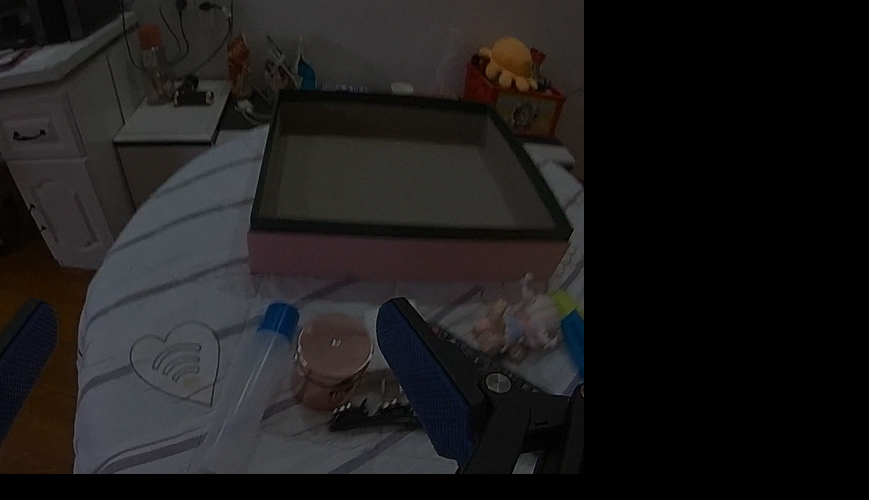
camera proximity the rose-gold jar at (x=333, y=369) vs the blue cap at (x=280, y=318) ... the rose-gold jar
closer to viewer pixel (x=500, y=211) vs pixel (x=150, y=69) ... pixel (x=500, y=211)
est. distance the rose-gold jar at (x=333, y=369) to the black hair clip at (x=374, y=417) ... 0.053 m
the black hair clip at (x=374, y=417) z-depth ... 0.221 m
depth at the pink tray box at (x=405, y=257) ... 0.290 m
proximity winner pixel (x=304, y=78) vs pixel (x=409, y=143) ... pixel (x=409, y=143)
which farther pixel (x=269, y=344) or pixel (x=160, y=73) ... pixel (x=160, y=73)
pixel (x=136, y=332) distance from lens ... 0.263 m
